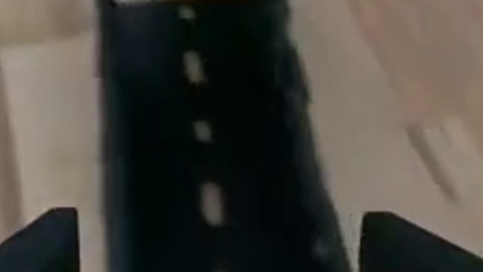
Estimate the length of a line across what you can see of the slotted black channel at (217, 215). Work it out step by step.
Physical span ~ 6.2 cm
Opposite edges: (111, 237), (325, 194)
Span in the image = sqrt((325 - 111)**2 + (237 - 194)**2) = 218 px
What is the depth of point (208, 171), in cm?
20.6
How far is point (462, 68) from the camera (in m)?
0.22
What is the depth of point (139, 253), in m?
0.19
